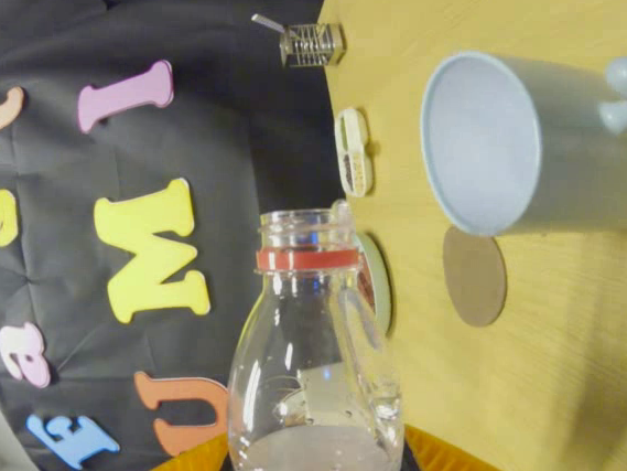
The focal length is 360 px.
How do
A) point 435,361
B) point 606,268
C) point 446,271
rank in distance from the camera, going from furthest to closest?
point 435,361 > point 446,271 > point 606,268

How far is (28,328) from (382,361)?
3.933ft

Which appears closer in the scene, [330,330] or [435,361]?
[330,330]

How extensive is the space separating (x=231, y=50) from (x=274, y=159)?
1.234ft

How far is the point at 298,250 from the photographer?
3.99 inches

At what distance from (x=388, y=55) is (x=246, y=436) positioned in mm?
442

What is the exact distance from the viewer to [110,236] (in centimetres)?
82.0

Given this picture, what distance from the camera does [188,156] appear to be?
0.805 m

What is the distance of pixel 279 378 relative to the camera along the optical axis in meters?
0.092

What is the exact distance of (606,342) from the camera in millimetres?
130

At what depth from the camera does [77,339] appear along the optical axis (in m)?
0.833

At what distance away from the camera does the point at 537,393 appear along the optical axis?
0.185 meters

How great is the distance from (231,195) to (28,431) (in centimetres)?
127.2

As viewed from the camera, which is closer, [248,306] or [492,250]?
[492,250]

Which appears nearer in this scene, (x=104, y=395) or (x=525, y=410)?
(x=525, y=410)

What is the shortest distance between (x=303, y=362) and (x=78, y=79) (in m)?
1.143

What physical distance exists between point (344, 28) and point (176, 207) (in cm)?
57.4

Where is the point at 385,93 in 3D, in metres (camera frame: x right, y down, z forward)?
(0.088, -0.210, 0.421)

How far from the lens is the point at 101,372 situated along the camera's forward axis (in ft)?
2.734

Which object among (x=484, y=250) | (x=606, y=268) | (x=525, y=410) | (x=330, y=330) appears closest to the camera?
(x=330, y=330)

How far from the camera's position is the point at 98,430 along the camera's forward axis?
837 millimetres

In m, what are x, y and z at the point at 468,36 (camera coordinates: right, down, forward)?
(0.113, -0.177, 0.213)

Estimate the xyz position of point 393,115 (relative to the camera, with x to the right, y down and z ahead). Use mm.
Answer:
(95, -169, 408)
